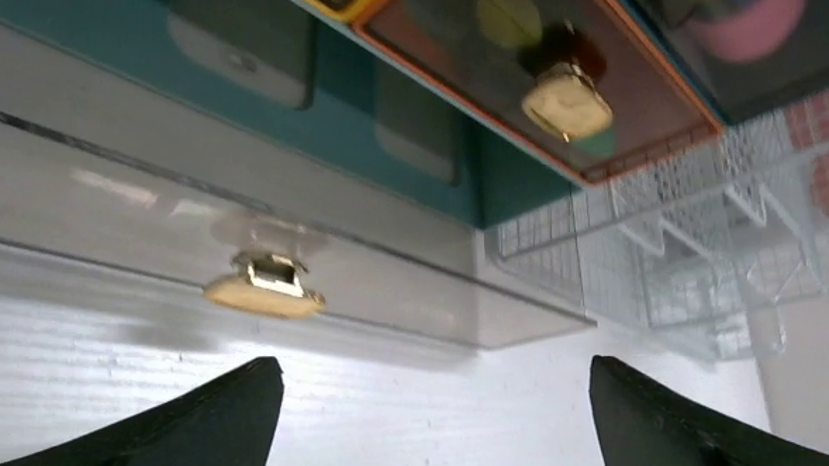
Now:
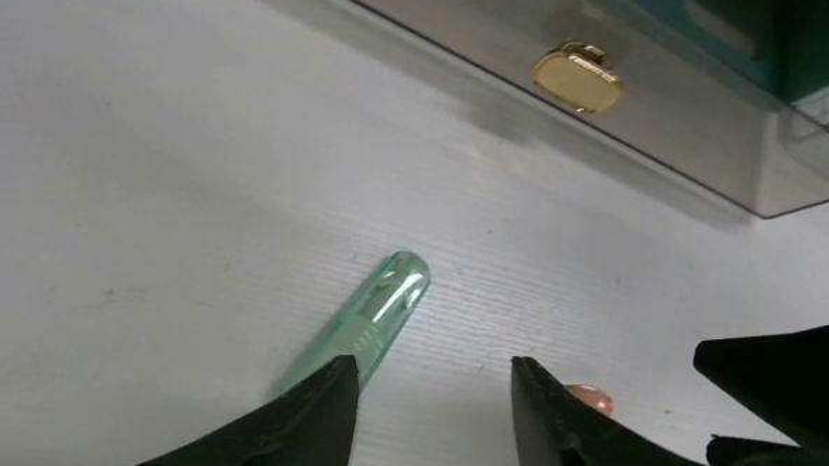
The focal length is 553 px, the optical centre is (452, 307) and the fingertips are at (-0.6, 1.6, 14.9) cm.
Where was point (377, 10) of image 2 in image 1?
out of view
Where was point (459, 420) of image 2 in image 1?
out of view
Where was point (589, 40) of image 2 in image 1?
[271, 247]
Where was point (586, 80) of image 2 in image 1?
[277, 298]
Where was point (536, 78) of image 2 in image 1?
[215, 297]
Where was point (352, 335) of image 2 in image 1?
out of view
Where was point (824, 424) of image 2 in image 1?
out of view
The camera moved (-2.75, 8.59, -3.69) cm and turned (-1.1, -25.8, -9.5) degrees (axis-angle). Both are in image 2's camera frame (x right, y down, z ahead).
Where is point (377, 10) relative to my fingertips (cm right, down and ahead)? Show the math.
In image 1: out of view, so can't triangulate
Estimated depth: about 25.1 cm
Right of the camera = (x - centre x) * depth / focal length = (377 - 452) * 25.1 / 553 = -3.4 cm
Down from the camera = (y - centre y) * depth / focal length = (10 - 307) * 25.1 / 553 = -13.5 cm
Offset = (right, down, depth) - fingertips = (-3.4, -13.5, 25.1) - (-0.6, 1.6, 14.9) = (-2.8, -15.1, 10.2) cm
Would the fingertips close on that exact spot? no
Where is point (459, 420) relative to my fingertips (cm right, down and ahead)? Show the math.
In image 1: out of view, so can't triangulate
Estimated depth: about 24.0 cm
Right of the camera = (x - centre x) * depth / focal length = (459 - 452) * 24.0 / 553 = 0.3 cm
Down from the camera = (y - centre y) * depth / focal length = (420 - 307) * 24.0 / 553 = 4.9 cm
Offset = (right, down, depth) - fingertips = (0.3, 4.9, 24.0) - (-0.6, 1.6, 14.9) = (0.9, 3.3, 9.1) cm
Would the fingertips close on that exact spot? no
